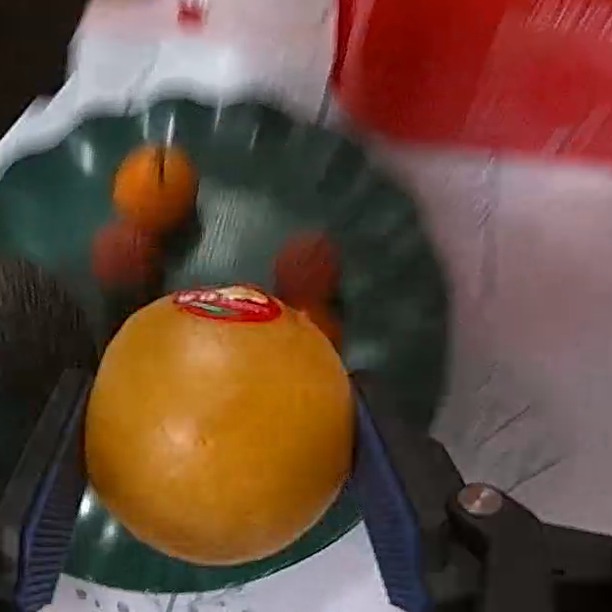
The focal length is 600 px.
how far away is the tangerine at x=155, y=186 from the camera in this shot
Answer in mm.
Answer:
Approximately 267 mm.
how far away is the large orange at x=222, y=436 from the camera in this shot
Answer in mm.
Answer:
Approximately 92 mm.
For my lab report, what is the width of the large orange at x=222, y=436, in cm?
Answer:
I'd estimate 4.9 cm.
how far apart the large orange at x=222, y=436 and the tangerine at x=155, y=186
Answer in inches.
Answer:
Around 7.3 in, point to point.
